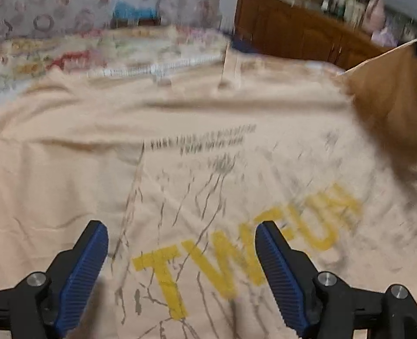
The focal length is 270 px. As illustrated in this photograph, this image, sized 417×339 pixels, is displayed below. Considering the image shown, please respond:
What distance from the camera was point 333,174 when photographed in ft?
0.75

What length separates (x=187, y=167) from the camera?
0.21 m

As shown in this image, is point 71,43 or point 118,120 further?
point 71,43

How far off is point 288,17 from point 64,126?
1780mm

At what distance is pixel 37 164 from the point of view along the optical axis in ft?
0.58

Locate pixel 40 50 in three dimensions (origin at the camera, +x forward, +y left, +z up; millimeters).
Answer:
(954, 748, 535)

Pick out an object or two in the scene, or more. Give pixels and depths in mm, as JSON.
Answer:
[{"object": "peach T-shirt", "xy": [229, 171], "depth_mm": 211}]

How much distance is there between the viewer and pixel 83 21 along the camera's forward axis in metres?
1.58

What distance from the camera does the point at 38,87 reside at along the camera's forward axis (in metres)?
0.24

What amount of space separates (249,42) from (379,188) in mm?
2076

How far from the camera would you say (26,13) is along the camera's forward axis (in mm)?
1314

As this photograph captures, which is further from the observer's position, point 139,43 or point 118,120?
point 139,43

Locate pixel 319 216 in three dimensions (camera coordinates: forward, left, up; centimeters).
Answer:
(19.3, -8.6, -3.7)

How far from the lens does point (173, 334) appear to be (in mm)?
122

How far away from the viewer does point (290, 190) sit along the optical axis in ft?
0.68

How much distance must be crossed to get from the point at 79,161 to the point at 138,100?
98 millimetres

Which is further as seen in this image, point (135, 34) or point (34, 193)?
point (135, 34)

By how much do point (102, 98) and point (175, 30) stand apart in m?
1.21
